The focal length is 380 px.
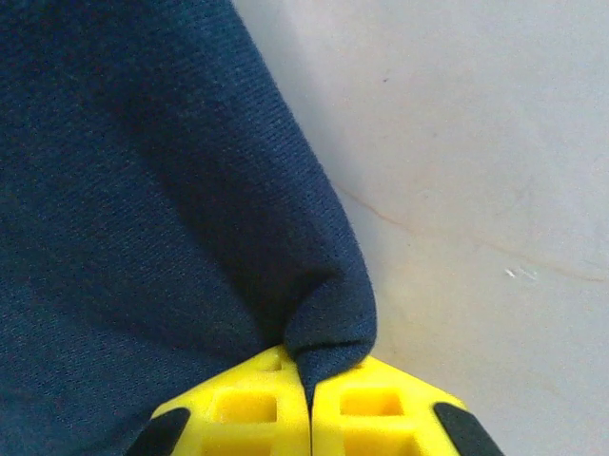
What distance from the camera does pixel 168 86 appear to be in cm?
6.9

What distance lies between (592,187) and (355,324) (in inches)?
1.95

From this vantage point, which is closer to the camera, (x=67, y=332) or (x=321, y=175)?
(x=321, y=175)

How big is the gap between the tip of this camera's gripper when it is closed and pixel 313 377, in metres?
0.02

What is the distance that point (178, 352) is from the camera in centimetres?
10.0

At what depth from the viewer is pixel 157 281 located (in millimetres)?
88

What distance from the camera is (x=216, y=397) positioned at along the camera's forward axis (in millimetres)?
67

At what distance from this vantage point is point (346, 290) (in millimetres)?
78

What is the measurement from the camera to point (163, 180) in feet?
0.27

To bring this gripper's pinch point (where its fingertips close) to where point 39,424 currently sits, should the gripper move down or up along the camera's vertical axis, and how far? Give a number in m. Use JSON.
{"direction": "down", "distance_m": 0.023}

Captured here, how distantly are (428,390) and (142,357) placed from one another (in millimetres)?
74

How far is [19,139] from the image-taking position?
7.6 centimetres

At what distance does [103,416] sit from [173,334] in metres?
0.04

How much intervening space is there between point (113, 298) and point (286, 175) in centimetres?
5.6

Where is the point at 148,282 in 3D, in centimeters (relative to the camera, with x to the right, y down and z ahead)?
(-3.7, 1.3, 8.8)

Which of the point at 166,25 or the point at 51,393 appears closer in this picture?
the point at 166,25

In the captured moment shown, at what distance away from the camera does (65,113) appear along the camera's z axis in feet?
0.25

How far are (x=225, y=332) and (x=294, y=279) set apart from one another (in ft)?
0.08

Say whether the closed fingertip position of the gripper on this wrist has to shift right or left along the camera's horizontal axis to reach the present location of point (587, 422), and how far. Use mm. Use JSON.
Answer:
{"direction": "right", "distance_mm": 64}

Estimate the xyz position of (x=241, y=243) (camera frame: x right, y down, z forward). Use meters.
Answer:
(-0.014, 0.004, 0.083)

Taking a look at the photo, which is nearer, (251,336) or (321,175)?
(321,175)

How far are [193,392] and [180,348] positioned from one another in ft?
0.11

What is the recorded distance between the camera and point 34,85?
0.239ft

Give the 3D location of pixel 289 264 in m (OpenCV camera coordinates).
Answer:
(-0.003, 0.008, 0.081)

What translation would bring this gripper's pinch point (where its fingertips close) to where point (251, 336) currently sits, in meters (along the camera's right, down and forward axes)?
(-0.015, -0.007, 0.000)
